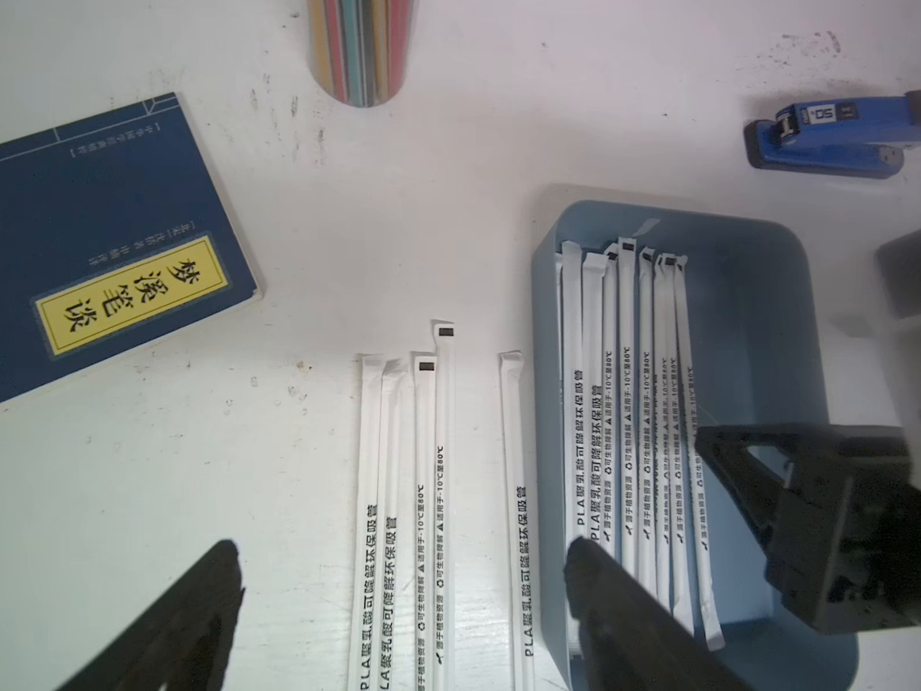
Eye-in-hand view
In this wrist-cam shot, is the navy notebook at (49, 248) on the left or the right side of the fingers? left
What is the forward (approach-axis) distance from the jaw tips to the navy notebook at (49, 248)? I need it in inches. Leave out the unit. 6
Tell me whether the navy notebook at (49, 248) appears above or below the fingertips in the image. above
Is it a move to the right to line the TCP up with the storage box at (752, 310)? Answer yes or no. yes
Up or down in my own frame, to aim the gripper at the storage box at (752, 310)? down
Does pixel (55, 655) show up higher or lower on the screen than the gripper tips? lower
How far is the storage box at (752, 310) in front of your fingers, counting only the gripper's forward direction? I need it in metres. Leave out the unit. 0.20
